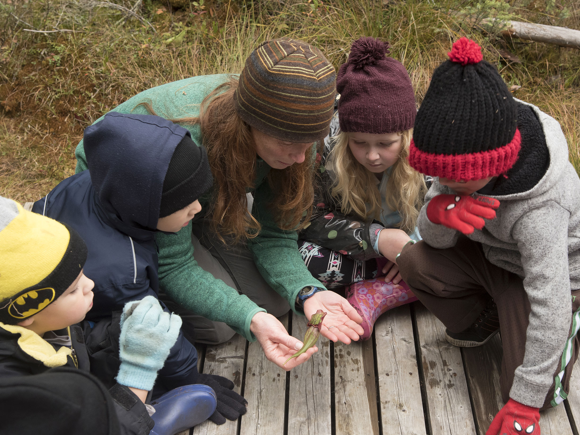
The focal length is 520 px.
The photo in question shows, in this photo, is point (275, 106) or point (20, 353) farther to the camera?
point (275, 106)

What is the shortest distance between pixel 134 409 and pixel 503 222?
1.21 meters

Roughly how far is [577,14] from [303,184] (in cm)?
345

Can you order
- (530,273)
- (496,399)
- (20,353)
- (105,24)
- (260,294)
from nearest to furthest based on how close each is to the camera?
1. (20,353)
2. (530,273)
3. (496,399)
4. (260,294)
5. (105,24)

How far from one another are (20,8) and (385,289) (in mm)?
3416

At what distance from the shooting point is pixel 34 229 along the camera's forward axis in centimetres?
127

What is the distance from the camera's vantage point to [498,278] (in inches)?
73.3

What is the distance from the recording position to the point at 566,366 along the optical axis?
1742 mm

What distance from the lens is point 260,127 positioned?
67.6 inches

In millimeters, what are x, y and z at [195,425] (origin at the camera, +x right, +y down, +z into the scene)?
(-331, 725, 1807)

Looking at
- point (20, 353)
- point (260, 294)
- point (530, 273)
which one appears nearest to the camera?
point (20, 353)

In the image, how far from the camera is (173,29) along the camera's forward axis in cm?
395

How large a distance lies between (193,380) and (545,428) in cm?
123

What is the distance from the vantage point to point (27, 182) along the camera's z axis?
10.9 ft

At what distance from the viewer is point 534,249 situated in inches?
61.2

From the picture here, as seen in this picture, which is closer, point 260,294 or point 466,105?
point 466,105

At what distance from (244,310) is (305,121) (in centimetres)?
69

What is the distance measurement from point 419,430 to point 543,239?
0.79 metres

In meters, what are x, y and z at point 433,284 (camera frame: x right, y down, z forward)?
(0.52, 0.24, 1.90)

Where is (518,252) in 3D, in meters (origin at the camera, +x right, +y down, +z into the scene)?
(0.75, 0.11, 1.73)

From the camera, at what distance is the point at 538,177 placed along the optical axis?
4.97ft

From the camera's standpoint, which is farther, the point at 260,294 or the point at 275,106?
the point at 260,294

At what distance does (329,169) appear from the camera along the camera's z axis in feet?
7.48
